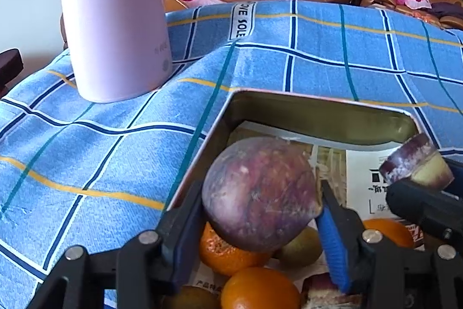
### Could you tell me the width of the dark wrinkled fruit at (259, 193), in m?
0.04 m

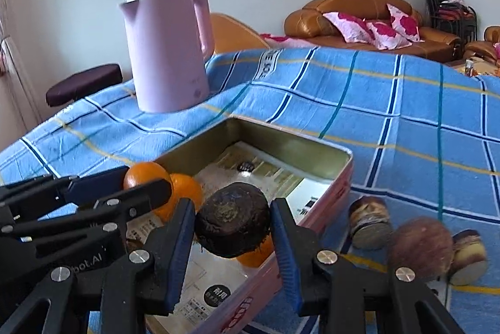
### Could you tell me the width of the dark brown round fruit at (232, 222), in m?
0.03 m

